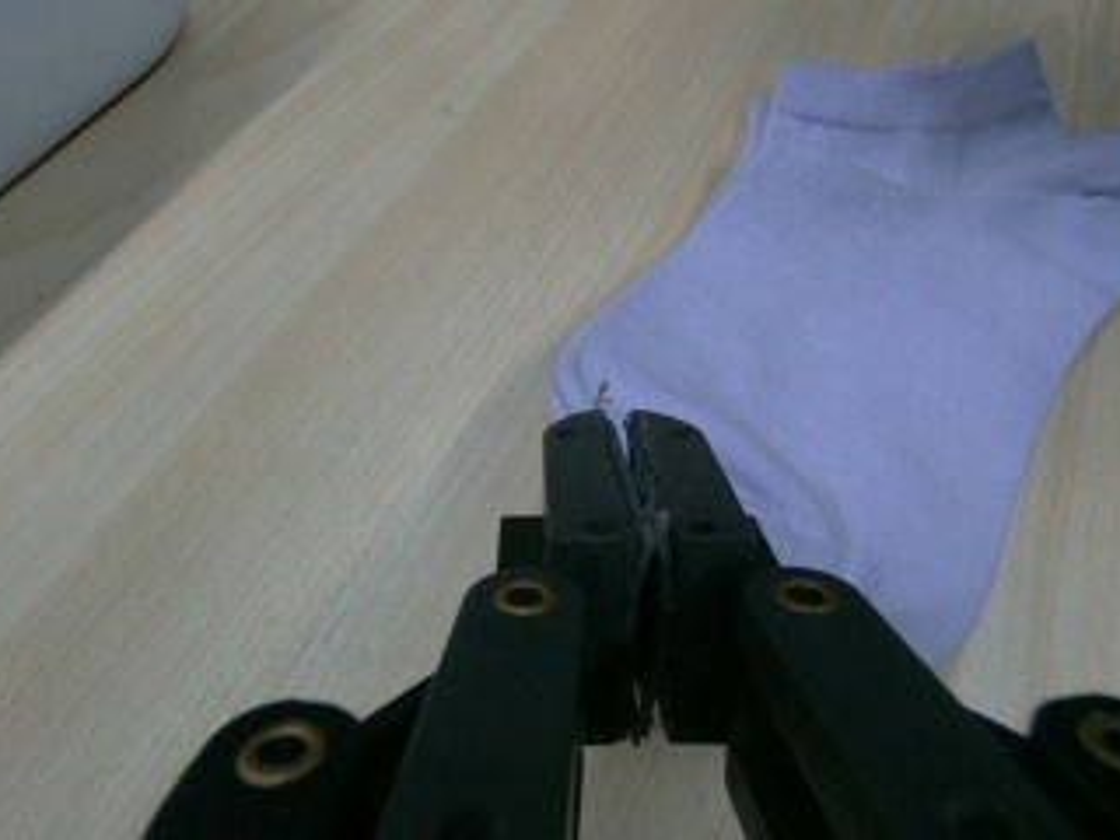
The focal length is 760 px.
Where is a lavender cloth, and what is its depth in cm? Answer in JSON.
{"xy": [859, 323], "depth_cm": 16.4}
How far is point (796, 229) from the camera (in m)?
0.176
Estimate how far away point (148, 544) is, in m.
0.132
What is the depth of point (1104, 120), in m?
0.211
